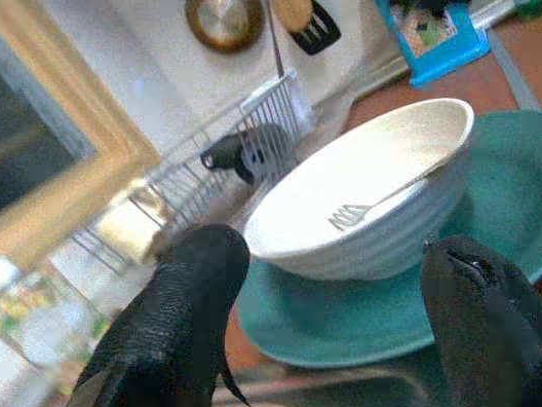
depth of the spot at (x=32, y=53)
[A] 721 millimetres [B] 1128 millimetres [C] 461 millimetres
[A]
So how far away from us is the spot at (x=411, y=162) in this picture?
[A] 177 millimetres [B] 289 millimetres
[B]
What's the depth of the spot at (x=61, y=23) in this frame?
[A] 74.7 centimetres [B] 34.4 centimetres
[A]
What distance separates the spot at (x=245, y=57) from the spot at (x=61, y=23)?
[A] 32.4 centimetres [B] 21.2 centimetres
[A]
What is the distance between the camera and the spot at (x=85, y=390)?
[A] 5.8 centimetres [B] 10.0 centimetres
[A]
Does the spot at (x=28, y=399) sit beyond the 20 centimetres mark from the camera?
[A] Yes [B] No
[A]
